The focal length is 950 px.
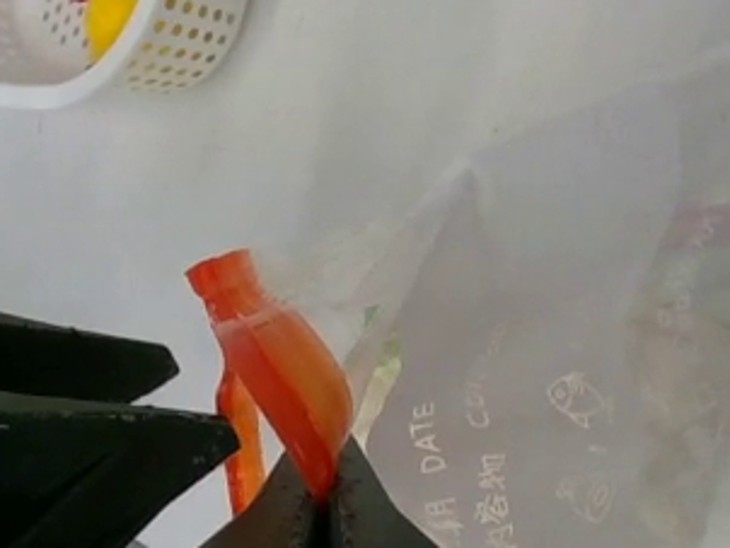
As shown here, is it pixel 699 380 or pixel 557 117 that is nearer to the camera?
pixel 699 380

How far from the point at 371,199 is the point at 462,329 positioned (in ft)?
0.327

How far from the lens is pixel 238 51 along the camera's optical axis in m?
0.510

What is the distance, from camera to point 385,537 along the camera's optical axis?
10.8 centimetres

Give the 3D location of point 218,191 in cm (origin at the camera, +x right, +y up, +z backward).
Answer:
(-7.8, 4.3, -50.9)

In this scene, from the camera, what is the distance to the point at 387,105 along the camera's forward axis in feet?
1.491

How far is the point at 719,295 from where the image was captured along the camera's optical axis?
356mm

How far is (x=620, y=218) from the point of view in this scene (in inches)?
15.00

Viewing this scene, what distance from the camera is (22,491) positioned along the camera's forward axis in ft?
0.777

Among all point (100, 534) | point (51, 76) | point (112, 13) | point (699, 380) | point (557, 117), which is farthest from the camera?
point (51, 76)

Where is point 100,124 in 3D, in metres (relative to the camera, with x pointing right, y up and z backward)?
(-0.157, 0.088, -0.565)

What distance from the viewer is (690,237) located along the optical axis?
367mm

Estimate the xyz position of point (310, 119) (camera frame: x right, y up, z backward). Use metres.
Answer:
(-0.027, 0.075, -0.480)

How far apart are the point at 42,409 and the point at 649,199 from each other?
24.7 centimetres

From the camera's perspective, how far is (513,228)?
1.315 feet

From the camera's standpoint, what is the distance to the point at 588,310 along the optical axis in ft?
1.226

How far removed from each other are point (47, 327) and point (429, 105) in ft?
0.701

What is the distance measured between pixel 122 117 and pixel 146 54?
0.103 meters

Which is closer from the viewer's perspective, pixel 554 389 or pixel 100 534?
pixel 100 534

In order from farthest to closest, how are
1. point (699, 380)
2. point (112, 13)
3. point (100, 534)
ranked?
point (112, 13) → point (699, 380) → point (100, 534)

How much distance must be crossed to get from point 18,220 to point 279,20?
0.226m

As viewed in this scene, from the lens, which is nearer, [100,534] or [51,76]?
[100,534]

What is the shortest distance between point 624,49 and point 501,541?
203 millimetres
